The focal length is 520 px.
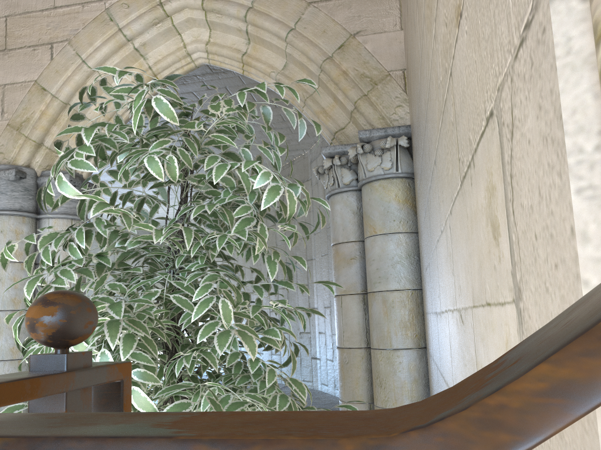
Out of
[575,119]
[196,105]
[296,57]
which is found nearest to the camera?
[575,119]

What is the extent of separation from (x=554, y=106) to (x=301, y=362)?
7403 millimetres

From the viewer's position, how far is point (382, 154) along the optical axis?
2.14 m

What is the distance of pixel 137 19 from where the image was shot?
2.54 m

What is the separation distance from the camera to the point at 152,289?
94cm

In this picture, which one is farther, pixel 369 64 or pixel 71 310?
pixel 369 64

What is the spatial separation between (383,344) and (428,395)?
0.26 metres

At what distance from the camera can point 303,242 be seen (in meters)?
7.50

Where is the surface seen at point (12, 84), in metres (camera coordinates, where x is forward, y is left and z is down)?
(2.64, 1.46, -0.84)

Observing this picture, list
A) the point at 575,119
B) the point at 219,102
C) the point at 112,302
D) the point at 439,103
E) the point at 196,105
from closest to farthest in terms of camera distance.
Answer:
the point at 575,119 → the point at 439,103 → the point at 112,302 → the point at 219,102 → the point at 196,105

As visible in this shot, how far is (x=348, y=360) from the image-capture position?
2.25 m

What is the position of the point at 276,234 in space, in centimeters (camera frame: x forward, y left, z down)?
(821, 38, -24)

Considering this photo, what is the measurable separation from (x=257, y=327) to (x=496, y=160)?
1.04 m

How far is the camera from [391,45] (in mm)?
2270

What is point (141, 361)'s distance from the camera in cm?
94

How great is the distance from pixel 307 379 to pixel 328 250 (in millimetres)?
1933

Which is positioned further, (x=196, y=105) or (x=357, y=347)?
(x=357, y=347)

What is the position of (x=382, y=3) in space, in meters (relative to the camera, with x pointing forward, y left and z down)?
(2.30, -0.36, -1.09)

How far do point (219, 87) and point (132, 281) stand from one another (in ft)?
15.2

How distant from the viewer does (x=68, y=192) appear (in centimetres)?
94

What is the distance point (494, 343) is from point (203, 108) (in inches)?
227

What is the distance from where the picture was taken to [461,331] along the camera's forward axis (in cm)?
68

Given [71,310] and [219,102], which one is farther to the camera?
[219,102]
